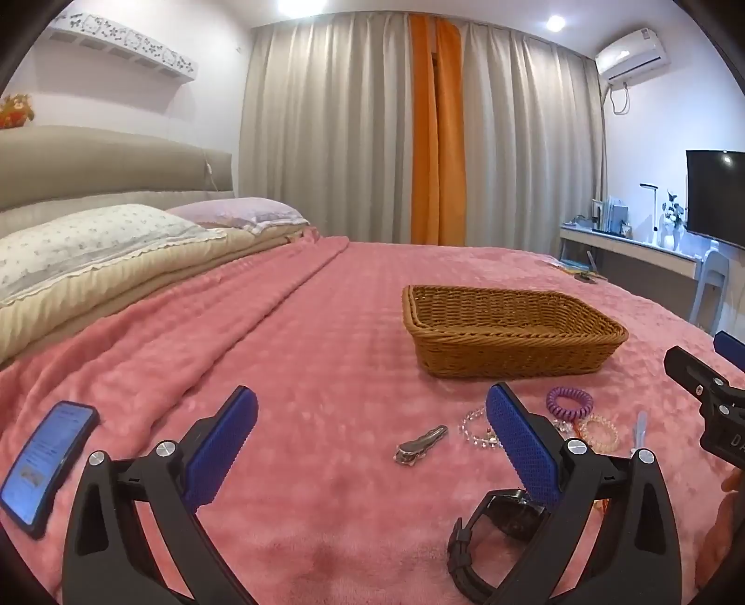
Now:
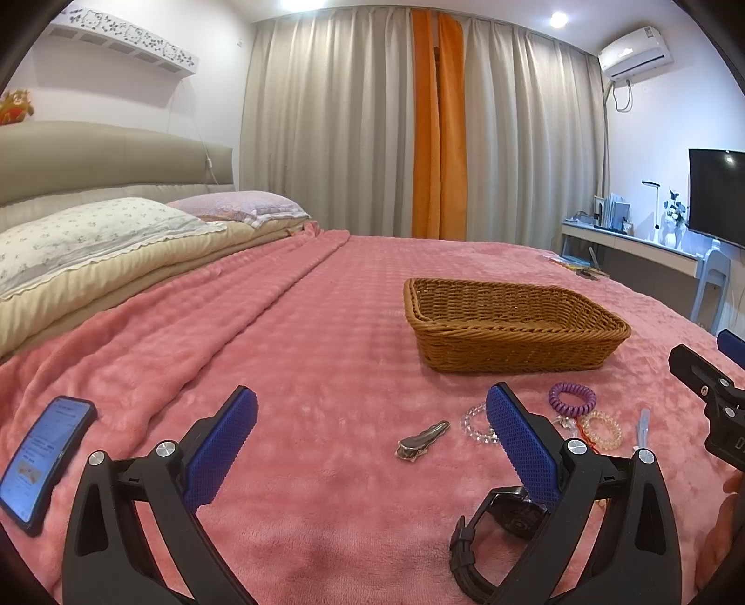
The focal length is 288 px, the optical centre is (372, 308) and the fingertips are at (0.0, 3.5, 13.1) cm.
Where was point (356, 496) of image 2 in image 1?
[355, 500]
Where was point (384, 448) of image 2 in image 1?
[383, 453]
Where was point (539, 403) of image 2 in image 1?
[537, 407]
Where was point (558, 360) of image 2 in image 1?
[556, 364]
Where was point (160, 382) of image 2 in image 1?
[162, 388]
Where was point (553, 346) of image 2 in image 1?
[550, 351]
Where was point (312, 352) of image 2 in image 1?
[311, 358]
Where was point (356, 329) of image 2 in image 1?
[355, 335]
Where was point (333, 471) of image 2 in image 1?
[332, 476]
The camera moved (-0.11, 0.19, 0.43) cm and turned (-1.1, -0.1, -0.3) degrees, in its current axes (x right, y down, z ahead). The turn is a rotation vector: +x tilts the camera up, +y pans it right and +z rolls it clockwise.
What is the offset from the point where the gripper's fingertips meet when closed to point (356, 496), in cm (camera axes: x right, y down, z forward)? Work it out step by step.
Match in image 1: (355, 500)
Lens distortion: too large to triangulate
Depth by eye ≈ 15.2 cm
Right of the camera ≈ -1.0 cm
Down from the camera ≈ 11.8 cm
From the fingertips = (right, down, depth) − fingertips = (-1.0, 11.8, 15.2) − (0.0, 3.5, 13.1) = (-1.0, 8.3, 2.1) cm
Between the fingers? no
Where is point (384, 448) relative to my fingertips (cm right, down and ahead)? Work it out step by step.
Match in image 1: (383, 453)
Lens distortion: small
With the camera's turn undone = (383, 453) rotated by (1.1, 0.1, 0.3) degrees = (383, 446)
Shift in y = 446 − 448 = -2 px, too small to triangulate
Depth by eye ≈ 19.4 cm
Right of the camera ≈ 0.9 cm
Down from the camera ≈ 10.3 cm
From the fingertips = (right, down, depth) − fingertips = (0.9, 10.3, 19.4) − (0.0, 3.5, 13.1) = (0.9, 6.8, 6.3) cm
Between the fingers? no
